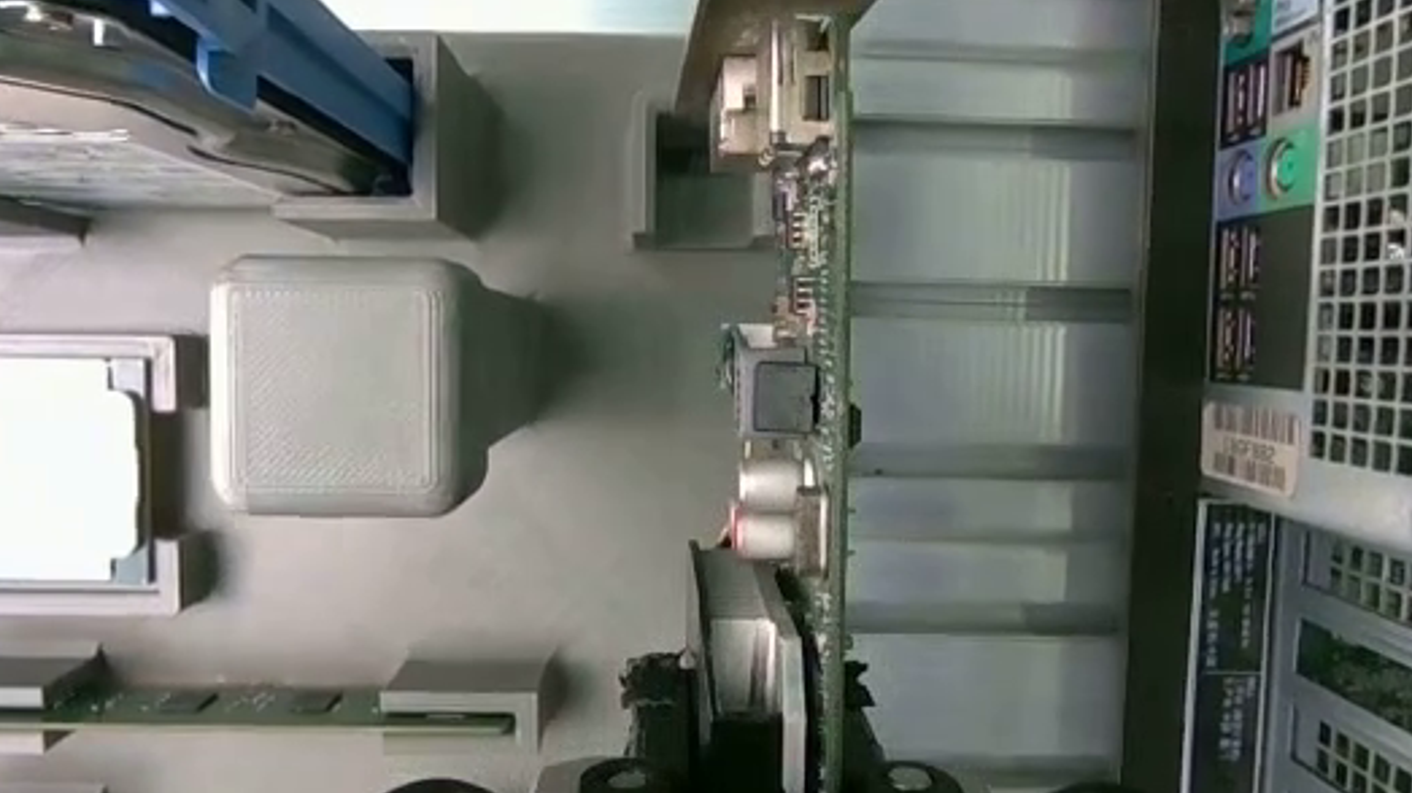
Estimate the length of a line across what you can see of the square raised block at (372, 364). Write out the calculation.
Actual span ≈ 2.8 cm
Opposite edges: (372, 257), (372, 516)
Span in pixels = 516 - 257 = 259 px
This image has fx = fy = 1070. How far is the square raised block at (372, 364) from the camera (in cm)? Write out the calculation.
Distance from the camera = focal length * actual span / span in pixels = 1070 * 2.8 / 259 = 11.6 cm
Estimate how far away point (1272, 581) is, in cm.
25.0
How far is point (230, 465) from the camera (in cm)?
11.6
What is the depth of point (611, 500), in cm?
25.8
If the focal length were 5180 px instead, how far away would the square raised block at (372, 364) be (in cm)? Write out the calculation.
Distance from the camera = focal length * actual span / span in pixels = 5180 * 2.8 / 259 = 56.0 cm
